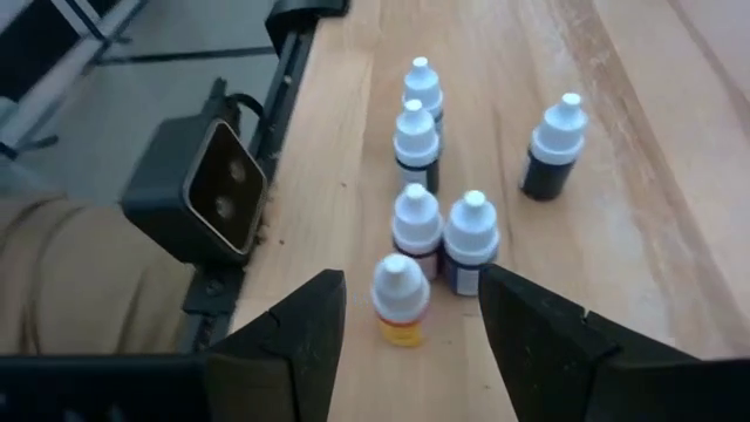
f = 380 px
I need the white cap at [558, 133] at the small white-capped bottle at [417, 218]. Do I move it left or right in the picture?

Left.

If the robot picked up the white cap at [558, 133] and carried it over to the small white-capped bottle, would it move up or down in the image?

Down.

